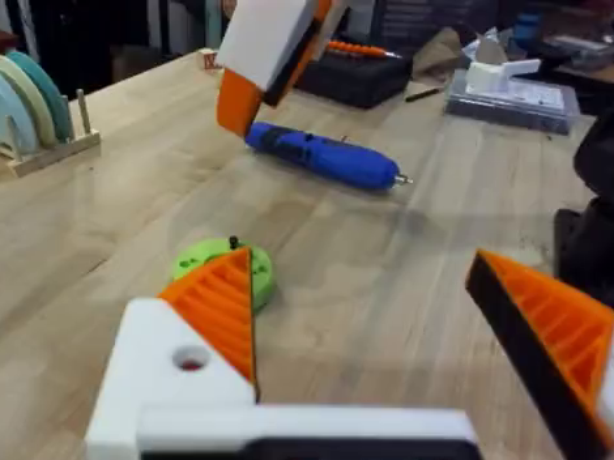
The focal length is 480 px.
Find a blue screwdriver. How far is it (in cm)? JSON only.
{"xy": [348, 162], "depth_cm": 55.9}
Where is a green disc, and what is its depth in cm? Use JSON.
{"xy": [263, 273], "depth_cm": 40.9}
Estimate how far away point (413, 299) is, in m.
0.424
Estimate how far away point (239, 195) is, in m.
0.552
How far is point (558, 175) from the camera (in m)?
0.635
